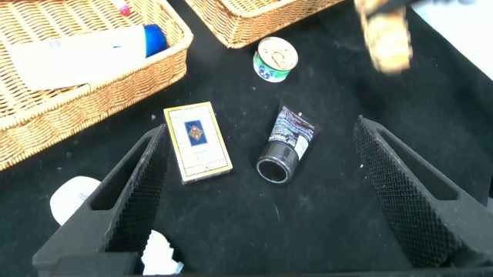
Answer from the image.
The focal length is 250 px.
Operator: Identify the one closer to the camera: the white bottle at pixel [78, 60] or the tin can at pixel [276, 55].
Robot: white bottle
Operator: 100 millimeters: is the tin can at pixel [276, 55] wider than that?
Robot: No.
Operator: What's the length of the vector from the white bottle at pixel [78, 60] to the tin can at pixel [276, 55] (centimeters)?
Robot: 25.9
